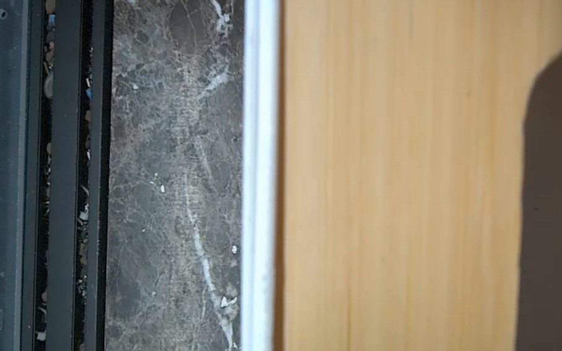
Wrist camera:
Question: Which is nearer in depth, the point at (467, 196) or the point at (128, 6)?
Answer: The point at (467, 196)

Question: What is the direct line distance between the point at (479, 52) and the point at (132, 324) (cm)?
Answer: 35.1 centimeters

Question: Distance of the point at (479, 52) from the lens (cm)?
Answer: 6.7 centimeters

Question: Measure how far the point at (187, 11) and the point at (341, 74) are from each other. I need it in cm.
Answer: 32.6 centimeters

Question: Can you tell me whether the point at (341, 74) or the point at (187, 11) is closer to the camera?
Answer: The point at (341, 74)

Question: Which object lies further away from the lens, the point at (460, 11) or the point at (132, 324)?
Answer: The point at (132, 324)

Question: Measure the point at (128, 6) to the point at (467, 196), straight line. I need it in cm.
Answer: 36.8 centimeters

